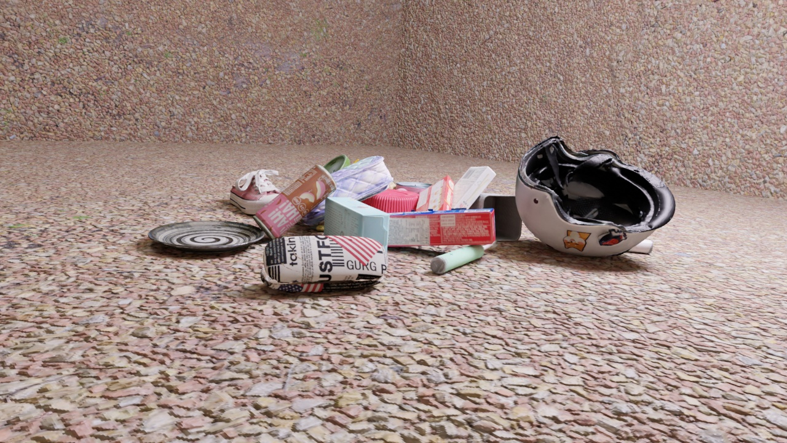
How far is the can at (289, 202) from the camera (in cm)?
97.7
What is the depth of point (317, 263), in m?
0.698
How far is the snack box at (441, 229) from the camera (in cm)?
96.1
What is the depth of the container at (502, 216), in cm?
114.2
